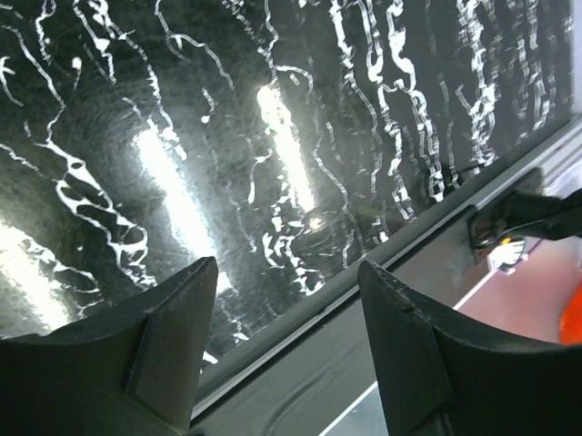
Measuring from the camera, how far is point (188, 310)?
107mm

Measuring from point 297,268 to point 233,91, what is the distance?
173 mm

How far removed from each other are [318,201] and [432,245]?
0.641 ft

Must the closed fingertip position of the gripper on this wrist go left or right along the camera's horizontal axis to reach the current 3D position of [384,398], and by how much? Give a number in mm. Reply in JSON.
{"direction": "right", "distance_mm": 31}

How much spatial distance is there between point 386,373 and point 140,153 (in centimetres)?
22.6

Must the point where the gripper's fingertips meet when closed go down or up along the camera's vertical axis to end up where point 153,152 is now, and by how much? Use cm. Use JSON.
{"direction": "up", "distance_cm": 7.1}

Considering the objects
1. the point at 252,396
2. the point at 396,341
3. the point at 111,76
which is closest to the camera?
the point at 396,341

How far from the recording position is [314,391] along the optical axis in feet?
1.270

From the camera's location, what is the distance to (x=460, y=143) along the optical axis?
0.456 metres

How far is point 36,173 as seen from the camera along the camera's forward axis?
226 mm

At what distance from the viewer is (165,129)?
0.863 ft

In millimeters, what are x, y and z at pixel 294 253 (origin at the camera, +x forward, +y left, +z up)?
(345, -2, -32)

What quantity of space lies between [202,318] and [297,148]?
0.230 m

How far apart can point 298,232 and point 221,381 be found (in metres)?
0.158

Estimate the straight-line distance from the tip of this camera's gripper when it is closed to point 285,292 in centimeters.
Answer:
20.4

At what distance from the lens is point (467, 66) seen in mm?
438

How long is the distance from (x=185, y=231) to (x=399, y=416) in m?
0.227

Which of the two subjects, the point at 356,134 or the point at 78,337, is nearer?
the point at 78,337

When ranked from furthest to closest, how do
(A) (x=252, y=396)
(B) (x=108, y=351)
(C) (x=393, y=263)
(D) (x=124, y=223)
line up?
1. (C) (x=393, y=263)
2. (A) (x=252, y=396)
3. (D) (x=124, y=223)
4. (B) (x=108, y=351)

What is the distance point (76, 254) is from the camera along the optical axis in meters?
0.246

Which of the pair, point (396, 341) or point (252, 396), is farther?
point (252, 396)

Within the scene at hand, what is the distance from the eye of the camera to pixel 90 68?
0.761ft

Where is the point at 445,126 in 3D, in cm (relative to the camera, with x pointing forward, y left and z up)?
(43.4, -18.8, 11.7)

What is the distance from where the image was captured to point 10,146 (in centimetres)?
21.7

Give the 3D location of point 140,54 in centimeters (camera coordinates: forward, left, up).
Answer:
(24.6, 10.6, 11.7)

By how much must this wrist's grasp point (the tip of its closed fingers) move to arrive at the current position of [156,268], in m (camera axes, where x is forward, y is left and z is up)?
(0.128, 0.104, -0.018)
